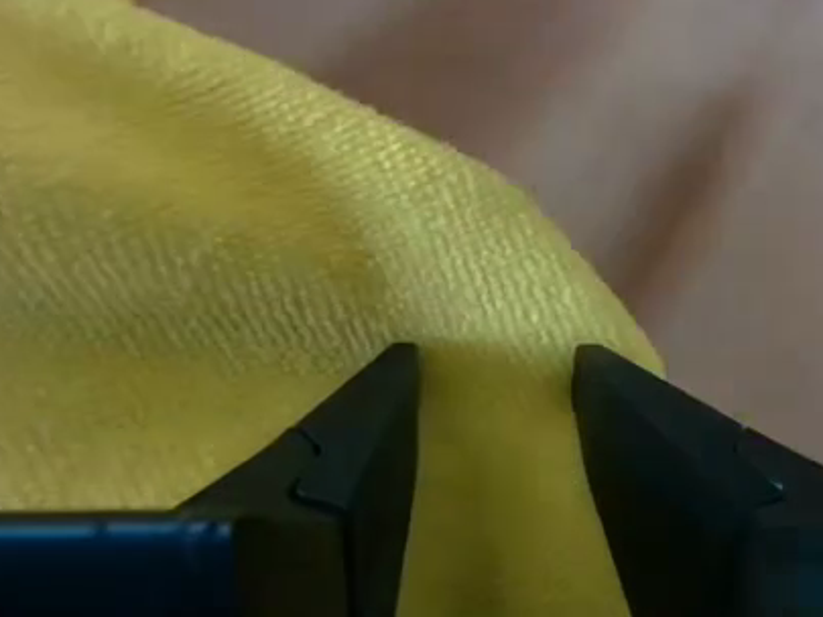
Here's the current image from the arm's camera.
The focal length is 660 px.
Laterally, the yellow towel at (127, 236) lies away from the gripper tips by 5.9 centimetres left.
